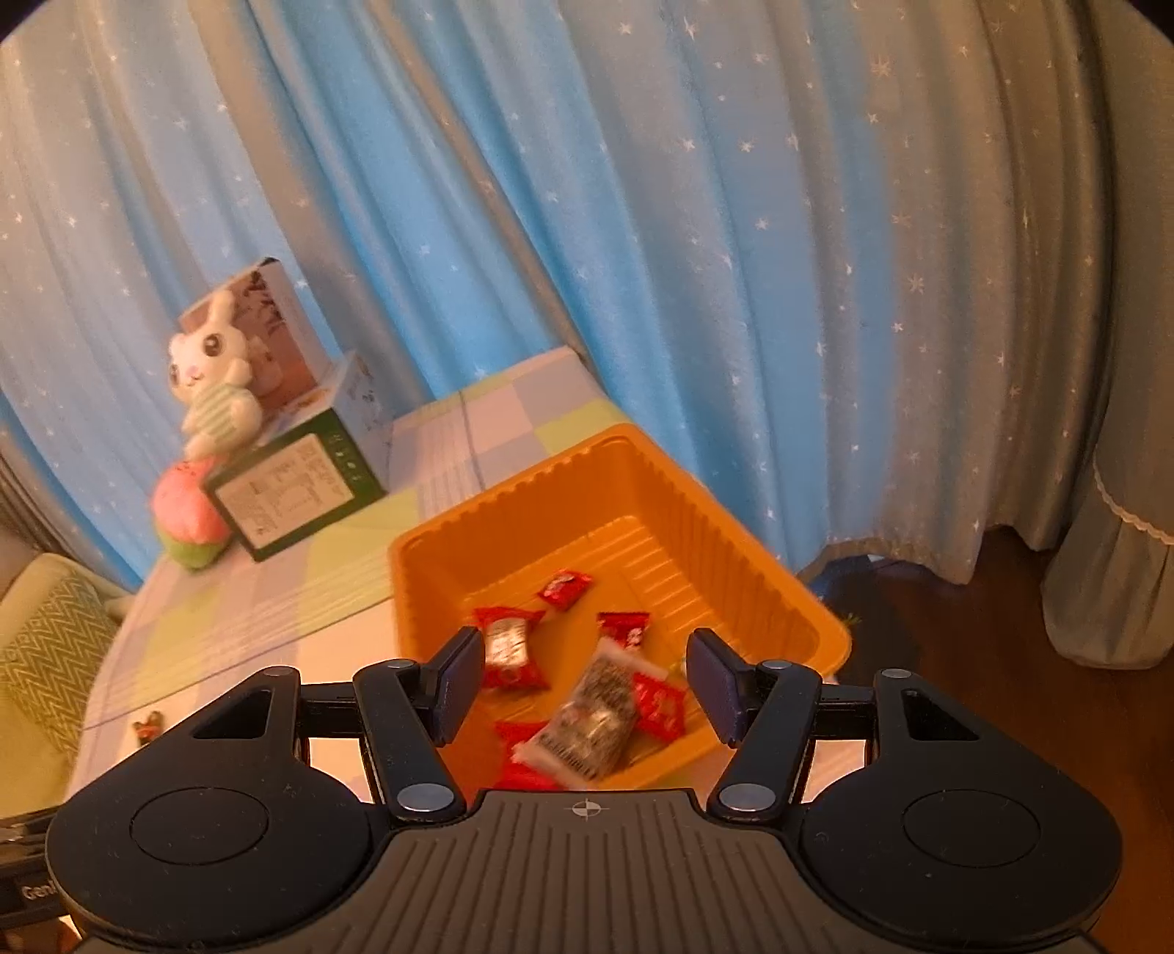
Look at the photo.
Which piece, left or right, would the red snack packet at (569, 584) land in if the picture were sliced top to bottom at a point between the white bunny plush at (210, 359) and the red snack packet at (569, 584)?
right
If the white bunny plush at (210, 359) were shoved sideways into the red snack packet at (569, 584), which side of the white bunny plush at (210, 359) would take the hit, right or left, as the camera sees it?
right
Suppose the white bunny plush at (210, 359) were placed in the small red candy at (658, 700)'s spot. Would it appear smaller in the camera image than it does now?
no
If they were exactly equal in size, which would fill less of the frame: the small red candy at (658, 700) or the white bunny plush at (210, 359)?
the white bunny plush
